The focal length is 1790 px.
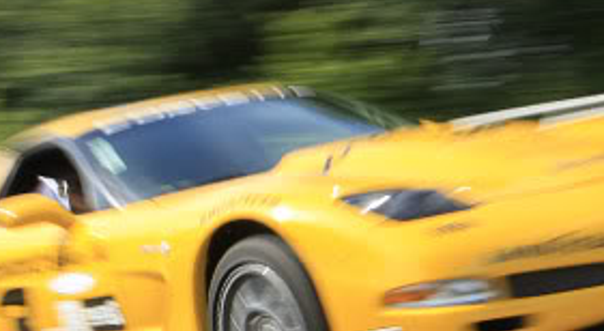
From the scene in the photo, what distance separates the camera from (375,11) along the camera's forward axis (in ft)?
56.4

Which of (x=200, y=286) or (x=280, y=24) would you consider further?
(x=280, y=24)

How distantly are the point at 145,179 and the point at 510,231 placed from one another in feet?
5.21

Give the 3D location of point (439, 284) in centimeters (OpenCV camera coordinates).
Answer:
(40, 34, 515)

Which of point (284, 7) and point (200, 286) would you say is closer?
point (200, 286)

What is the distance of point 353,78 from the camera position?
17.7 metres

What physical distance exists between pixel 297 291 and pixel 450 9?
1250 centimetres

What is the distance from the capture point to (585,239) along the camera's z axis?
5195mm

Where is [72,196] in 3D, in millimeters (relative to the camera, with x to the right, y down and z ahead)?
(-838, 114, 6633)

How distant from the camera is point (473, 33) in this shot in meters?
18.0

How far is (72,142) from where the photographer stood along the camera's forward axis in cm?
664

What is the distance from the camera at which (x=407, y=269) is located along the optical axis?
17.0 ft

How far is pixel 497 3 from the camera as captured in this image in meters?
17.5

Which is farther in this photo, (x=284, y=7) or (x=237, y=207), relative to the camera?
(x=284, y=7)

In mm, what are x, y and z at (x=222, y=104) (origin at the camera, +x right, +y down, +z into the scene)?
(-298, -230, 6795)

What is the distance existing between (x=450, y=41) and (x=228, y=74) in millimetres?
2661

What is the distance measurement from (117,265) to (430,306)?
1.32 meters

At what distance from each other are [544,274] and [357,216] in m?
0.58

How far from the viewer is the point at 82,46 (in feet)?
62.7

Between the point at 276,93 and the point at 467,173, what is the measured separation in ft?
5.48

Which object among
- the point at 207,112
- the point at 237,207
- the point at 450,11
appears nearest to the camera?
the point at 237,207

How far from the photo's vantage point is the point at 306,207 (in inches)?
213

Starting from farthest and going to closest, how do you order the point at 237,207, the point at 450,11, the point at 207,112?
1. the point at 450,11
2. the point at 207,112
3. the point at 237,207
